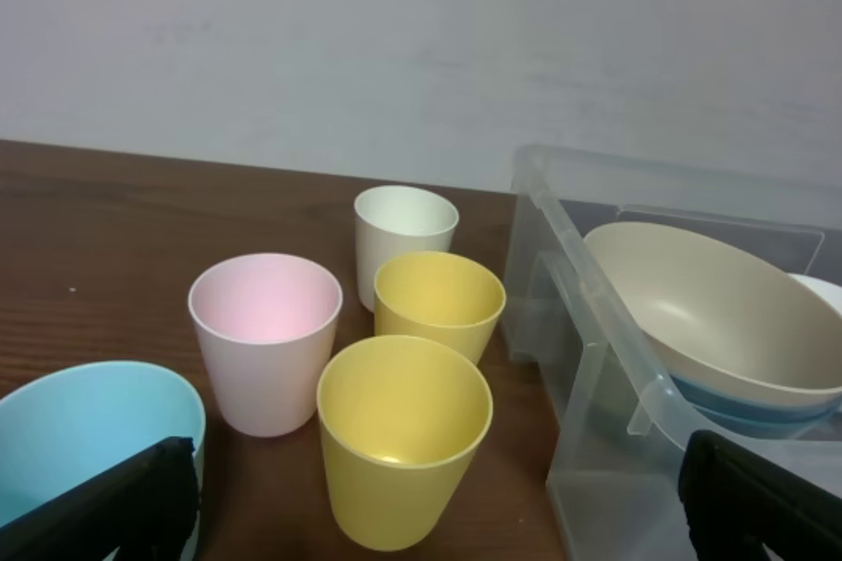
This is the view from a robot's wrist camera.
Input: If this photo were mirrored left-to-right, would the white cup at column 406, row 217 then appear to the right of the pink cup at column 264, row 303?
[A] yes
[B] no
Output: B
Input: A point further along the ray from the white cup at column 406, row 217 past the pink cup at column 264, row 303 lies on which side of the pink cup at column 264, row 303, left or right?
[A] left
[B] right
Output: A
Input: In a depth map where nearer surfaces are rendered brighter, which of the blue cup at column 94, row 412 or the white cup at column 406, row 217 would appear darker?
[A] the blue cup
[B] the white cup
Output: B
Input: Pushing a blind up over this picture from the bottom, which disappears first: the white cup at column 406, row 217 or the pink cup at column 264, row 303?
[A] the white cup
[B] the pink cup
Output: B
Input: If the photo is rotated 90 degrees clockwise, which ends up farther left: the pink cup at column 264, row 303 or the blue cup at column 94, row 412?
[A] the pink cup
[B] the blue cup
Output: B
